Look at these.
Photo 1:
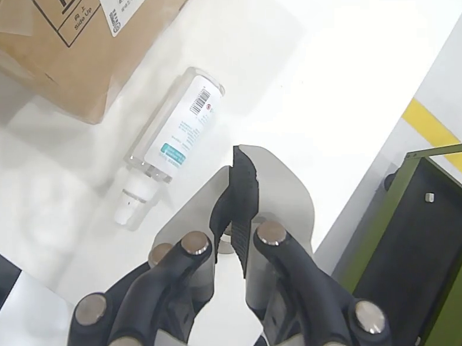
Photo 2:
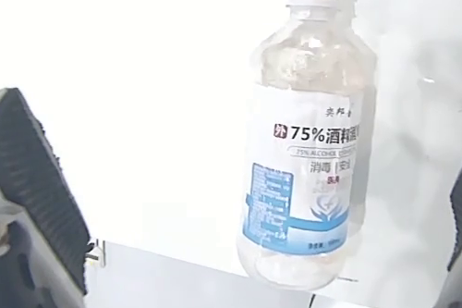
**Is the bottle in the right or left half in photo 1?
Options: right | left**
left

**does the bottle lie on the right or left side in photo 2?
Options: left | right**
right

